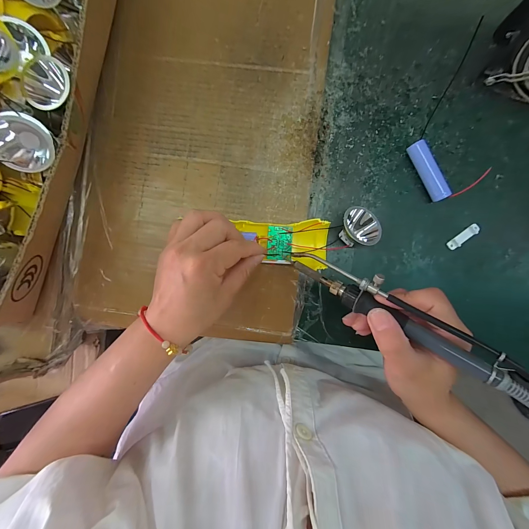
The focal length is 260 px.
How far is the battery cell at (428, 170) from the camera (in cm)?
27.6
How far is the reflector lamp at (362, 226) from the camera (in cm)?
28.0
